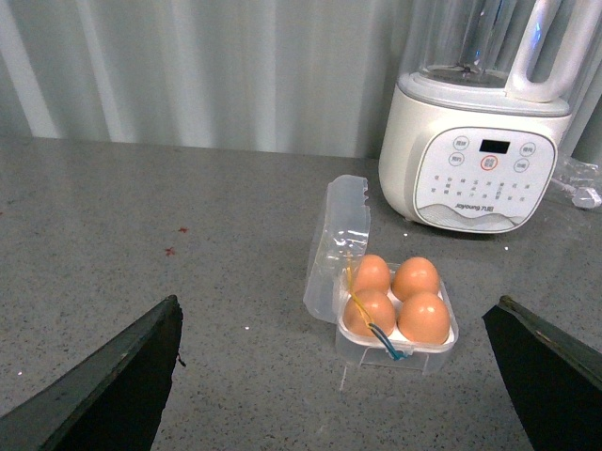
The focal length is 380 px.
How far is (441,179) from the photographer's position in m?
0.43

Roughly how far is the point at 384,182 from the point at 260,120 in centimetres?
29.3

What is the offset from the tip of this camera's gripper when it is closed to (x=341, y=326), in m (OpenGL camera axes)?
(0.024, -0.055, -0.198)

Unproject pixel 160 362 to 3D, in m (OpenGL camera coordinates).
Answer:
(-0.032, -0.030, -0.086)

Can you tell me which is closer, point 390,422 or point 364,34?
point 390,422

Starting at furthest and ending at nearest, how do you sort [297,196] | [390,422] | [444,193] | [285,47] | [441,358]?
1. [285,47]
2. [297,196]
3. [444,193]
4. [441,358]
5. [390,422]

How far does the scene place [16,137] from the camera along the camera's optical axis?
2.504 ft

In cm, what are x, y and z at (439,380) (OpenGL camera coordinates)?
(11.3, -12.1, -30.3)

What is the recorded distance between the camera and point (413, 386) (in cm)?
29.6

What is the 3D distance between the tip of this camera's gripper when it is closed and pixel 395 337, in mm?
212

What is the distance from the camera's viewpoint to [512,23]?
17.91 inches

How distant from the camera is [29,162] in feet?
2.15

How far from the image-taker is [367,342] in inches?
11.52

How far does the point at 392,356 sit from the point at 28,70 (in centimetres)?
78.0

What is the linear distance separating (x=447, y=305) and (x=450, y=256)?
0.511 ft

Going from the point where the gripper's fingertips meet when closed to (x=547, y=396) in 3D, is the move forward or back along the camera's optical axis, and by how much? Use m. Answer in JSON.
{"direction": "back", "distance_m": 0.023}

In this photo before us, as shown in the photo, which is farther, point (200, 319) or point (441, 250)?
point (441, 250)

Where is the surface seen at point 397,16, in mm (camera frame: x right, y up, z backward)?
(153, 339, -588)

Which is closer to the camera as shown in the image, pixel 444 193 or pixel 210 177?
pixel 444 193

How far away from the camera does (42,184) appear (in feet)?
1.89

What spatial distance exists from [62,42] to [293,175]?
0.46 meters

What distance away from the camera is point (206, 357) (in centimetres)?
31.1

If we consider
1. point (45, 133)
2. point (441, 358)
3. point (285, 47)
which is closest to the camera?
point (441, 358)

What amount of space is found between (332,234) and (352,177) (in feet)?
0.18

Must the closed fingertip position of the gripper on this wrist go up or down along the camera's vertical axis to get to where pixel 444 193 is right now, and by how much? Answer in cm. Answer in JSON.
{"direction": "up", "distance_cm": 6.6}

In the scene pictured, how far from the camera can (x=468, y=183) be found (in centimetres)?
43.2

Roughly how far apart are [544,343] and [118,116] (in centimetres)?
77.5
